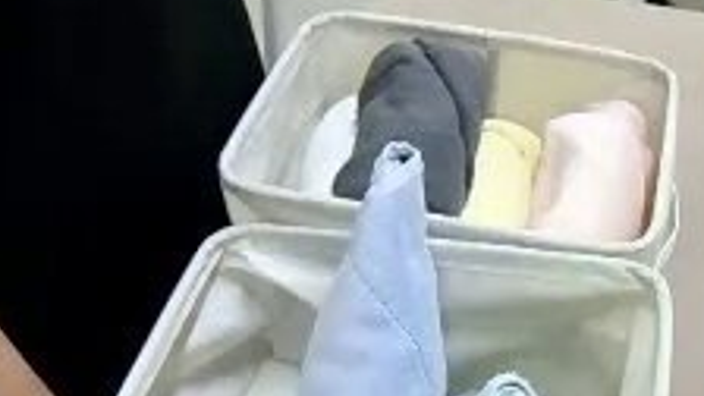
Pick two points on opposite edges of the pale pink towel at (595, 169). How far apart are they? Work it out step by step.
True size ≈ 7.9 cm
Opposite edges: (540, 160), (652, 179)
Size in the image = sqrt((652 - 540)^2 + (179 - 160)^2) = 114 px
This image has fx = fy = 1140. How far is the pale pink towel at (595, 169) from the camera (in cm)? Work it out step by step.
Distance = focal length * true size / size in the image = 1140 * 7.9 / 114 = 79.0 cm
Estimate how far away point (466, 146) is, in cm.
77.4
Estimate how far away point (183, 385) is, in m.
0.68
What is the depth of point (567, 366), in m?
0.71
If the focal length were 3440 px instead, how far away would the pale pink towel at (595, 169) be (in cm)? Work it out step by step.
Distance = focal length * true size / size in the image = 3440 * 7.9 / 114 = 238.4 cm
